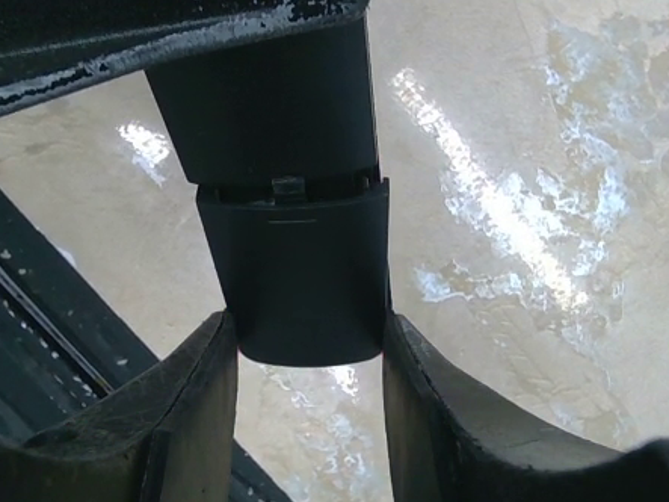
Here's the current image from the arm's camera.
1. How far is the point at (43, 330) from me, looking through this camera? Reply in plain English.
That's 323 mm.
2. What is the depth value of the point at (473, 333)? Reply in plain English.
The point at (473, 333) sits about 322 mm away.
3. How far away does the point at (98, 386) sit from the point where this was shot? Reply in plain English.
I'd say 331 mm.
4. What is the distance between the camera and the point at (15, 297)? Reply in plain English.
The camera is 321 mm from the point at (15, 297).
